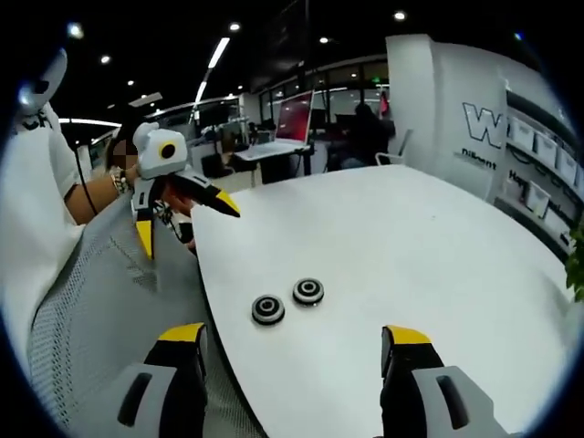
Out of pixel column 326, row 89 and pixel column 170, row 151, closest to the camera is pixel column 170, row 151.
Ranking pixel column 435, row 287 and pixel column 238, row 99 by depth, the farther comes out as pixel column 238, row 99.
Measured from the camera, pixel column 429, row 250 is 33.7 centimetres away.
